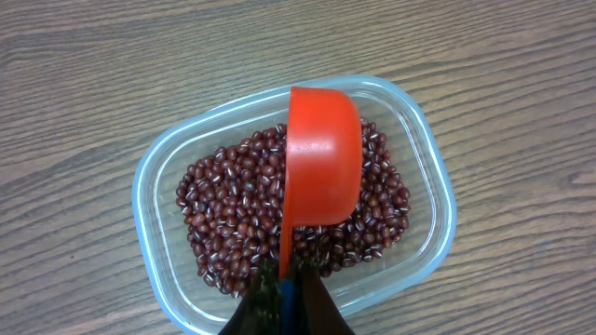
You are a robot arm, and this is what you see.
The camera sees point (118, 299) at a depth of 21 cm.
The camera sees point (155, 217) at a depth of 15 cm.
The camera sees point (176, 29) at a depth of 24 cm.
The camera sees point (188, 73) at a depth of 23 cm.
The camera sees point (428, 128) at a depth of 16 cm.
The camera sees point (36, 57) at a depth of 23 cm.
